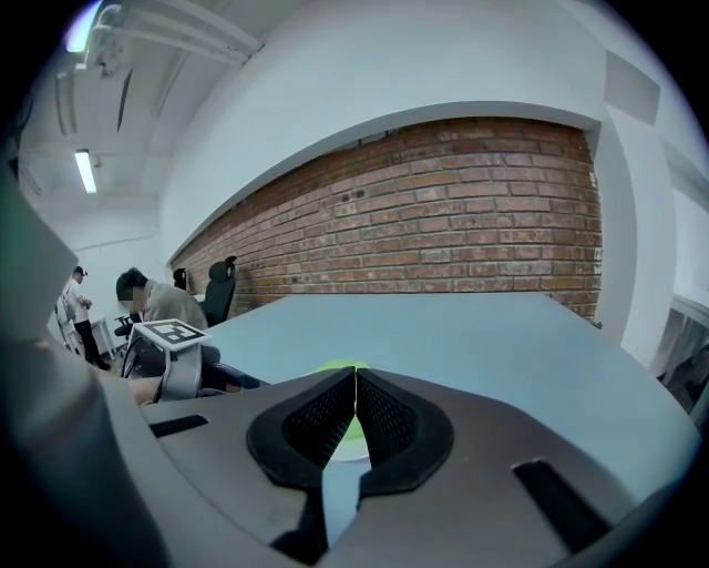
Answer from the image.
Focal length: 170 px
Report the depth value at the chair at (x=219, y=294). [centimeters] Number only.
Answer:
89
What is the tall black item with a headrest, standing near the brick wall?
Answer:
Chair
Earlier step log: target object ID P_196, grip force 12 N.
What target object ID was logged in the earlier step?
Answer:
P_196
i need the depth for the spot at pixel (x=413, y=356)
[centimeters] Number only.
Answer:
29
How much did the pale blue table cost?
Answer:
Can't tell from the photo
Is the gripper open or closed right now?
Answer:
Closed
